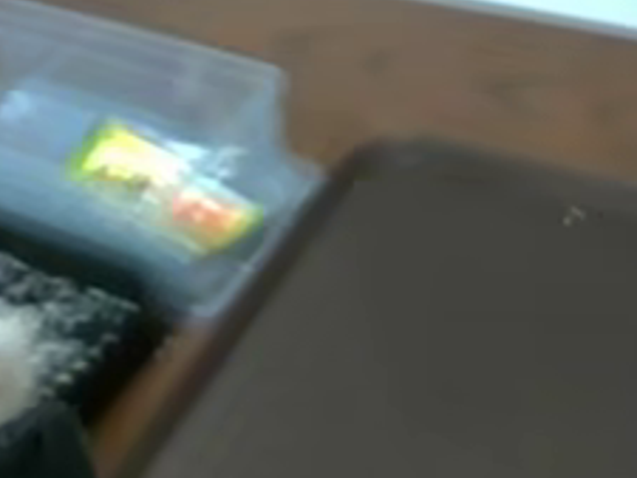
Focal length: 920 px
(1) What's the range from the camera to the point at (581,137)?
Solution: 64.6 cm
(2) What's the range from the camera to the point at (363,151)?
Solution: 67.5 cm
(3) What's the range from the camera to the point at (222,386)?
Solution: 57.5 cm
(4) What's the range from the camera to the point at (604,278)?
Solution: 55.6 cm
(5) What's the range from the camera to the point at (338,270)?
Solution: 61.5 cm
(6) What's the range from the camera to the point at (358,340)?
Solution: 57.2 cm
